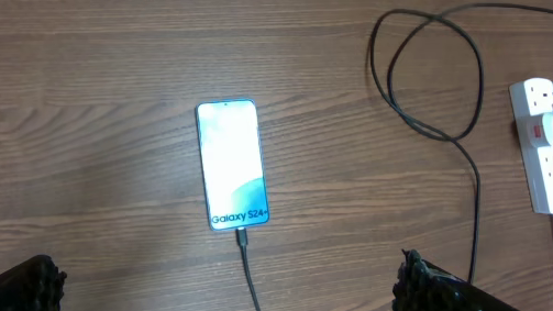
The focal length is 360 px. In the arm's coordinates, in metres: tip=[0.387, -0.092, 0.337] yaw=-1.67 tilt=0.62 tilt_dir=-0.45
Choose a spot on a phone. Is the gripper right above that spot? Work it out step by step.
Phone: at (227, 118)
Going straight down, the gripper lands at: (161, 210)
Error right in the picture ≈ 0.076 m
Error up in the picture ≈ 0.115 m
Picture right, in the arm's axes = (cos(yaw), sin(yaw)) = (cos(-1.67), sin(-1.67)) = (-0.099, -0.995)
Picture up, in the arm's axes = (-sin(yaw), cos(yaw)) = (0.995, -0.099)
Move = error right × picture right + error up × picture up = 0.076 × (-0.099, -0.995) + 0.115 × (0.995, -0.099) = (0.107, -0.087) m
Target = tip + move = (0.387, -0.092) + (0.107, -0.087) = (0.494, -0.179) m
Distance to move = √(0.107² + (-0.087)²) = 0.138 m
Lined up (within 0.02 m)? 0.138 ≥ 0.02, so no
